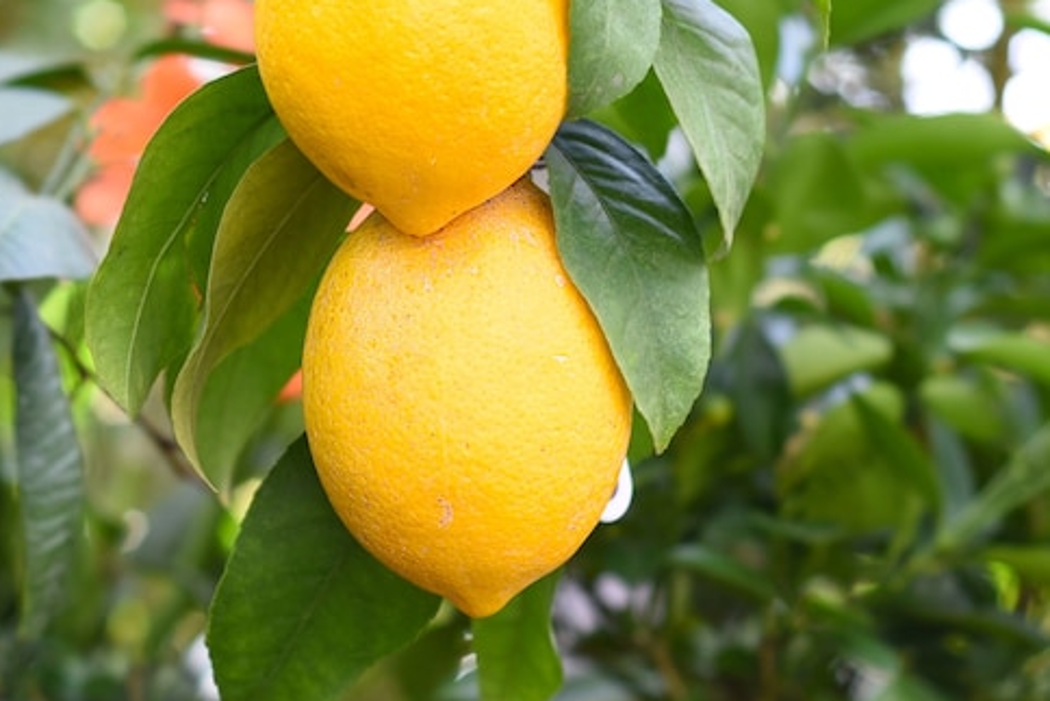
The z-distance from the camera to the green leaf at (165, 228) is 58 cm.
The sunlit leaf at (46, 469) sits 65 cm from the camera.
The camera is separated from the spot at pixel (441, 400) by 53 cm.
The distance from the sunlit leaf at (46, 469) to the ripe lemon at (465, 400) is 16 cm.
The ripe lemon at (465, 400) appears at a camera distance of 53 cm.
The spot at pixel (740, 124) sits 56 cm from the camera.
